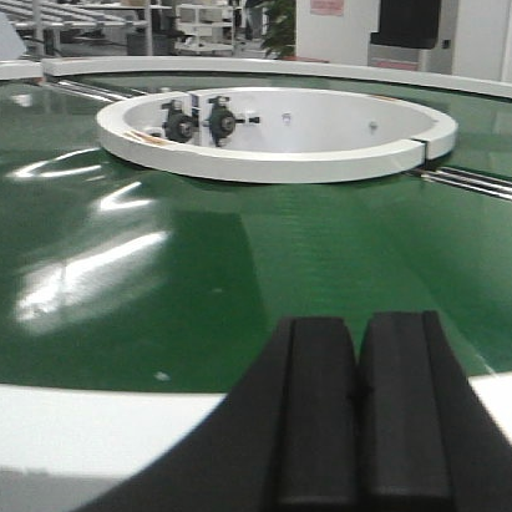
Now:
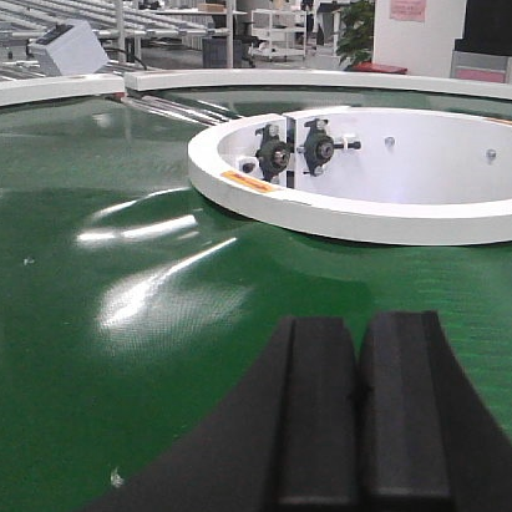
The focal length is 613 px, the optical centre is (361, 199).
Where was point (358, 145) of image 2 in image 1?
[257, 119]
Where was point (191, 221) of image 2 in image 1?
[97, 169]
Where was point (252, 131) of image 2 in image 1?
[158, 105]
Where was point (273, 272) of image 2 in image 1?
[163, 201]
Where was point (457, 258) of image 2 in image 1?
[314, 191]
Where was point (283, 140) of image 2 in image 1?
[188, 114]
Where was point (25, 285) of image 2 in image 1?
out of view
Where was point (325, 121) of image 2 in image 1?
[227, 98]
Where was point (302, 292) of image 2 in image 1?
[184, 213]
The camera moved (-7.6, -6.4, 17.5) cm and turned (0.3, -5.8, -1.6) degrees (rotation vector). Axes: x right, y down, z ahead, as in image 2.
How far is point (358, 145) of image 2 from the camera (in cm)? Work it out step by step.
Match in image 1: (257, 119)
Lens distortion: small
Without the rotation = (257, 119) rotated by (-0.3, 5.8, 1.6) degrees = (322, 121)
Disparity in x = 322 - 358 = -36 px
Pixels from centre = 322 - 361 = -39 px
Depth = (focal length · move right - pixels from centre · move ahead) / disparity = (613 · (-7.6) - (-39) · 17.5) / (-36) = (-4658.8 - (-682.5)) / (-36) = -3976.3 / (-36) = 110.5 cm
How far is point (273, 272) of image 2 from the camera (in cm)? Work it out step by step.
Match in image 1: (163, 201)
Lens distortion: small
Without the rotation = (163, 201) rotated by (-0.3, 5.8, 1.6) degrees = (230, 200)
Disparity in y = 200 - 272 = -72 px
Pixels from centre = 200 - 199 = 1 px
Depth = (focal length · move down - pixels from centre · move ahead) / disparity = (613 · (-6.4) - 1 · 17.5) / (-72) = (-3923.2 - 17.5) / (-72) = -3940.7 / (-72) = 54.7 cm
